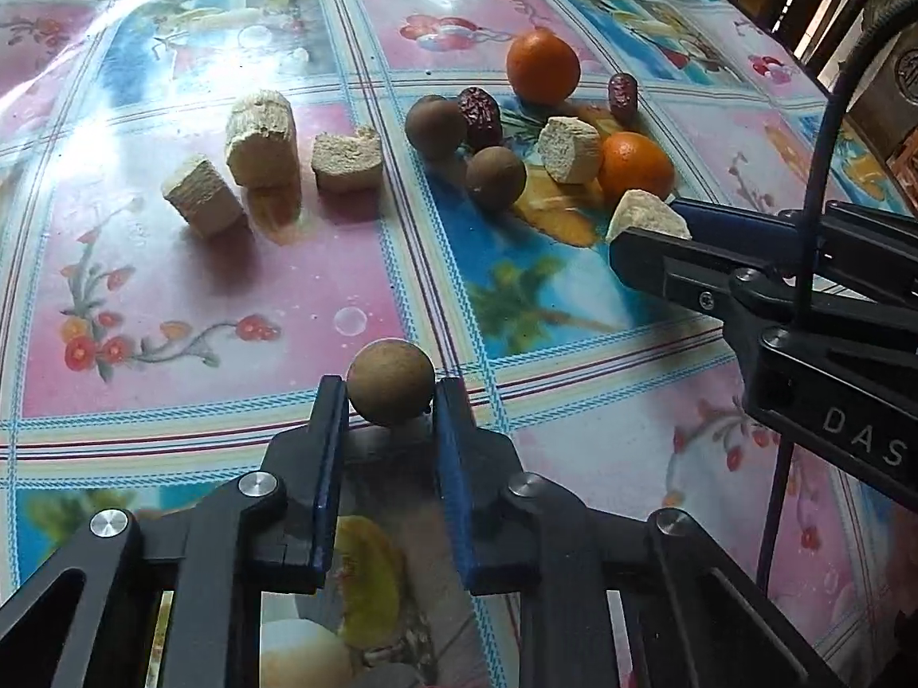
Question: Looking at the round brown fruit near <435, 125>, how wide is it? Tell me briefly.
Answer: Looks like 23 millimeters.

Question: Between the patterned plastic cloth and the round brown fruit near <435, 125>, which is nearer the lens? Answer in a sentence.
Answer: The patterned plastic cloth is the nearer one.

